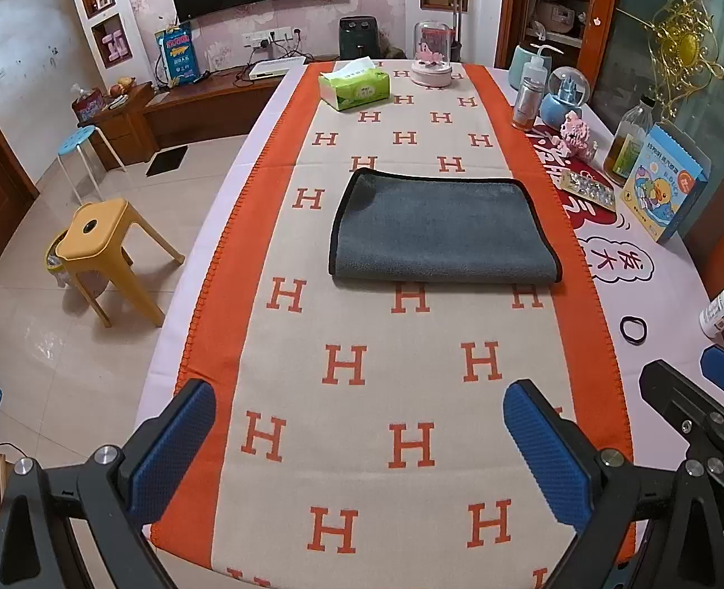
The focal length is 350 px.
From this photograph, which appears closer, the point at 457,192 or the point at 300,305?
the point at 300,305

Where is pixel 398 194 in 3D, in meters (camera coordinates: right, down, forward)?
(0.054, -0.149, 0.497)

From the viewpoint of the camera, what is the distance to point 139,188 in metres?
1.80

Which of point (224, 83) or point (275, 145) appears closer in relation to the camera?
point (275, 145)

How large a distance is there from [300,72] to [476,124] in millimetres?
540

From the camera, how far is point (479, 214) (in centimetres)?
46.5

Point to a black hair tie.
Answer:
(632, 330)

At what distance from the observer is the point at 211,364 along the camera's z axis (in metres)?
0.37

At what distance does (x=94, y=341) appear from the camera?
4.044 feet

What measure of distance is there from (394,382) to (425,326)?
0.250 ft

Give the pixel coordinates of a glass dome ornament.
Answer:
(431, 56)

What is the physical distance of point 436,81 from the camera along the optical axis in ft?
2.37

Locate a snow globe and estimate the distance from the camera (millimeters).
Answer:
(566,93), 564 millimeters

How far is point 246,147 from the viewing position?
24.19 inches

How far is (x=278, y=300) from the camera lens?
1.361 feet

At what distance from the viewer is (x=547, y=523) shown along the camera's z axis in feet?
0.84

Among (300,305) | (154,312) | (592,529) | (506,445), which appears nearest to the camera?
(592,529)

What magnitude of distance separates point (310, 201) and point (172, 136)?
2.13 metres

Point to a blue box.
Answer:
[663, 185]

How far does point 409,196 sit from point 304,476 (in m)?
0.40

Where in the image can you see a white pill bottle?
[723,310]

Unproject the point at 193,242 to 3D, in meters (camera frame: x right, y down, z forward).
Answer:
(-0.809, -0.247, 1.500)

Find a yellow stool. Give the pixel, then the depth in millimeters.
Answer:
(103, 247), 930 millimeters
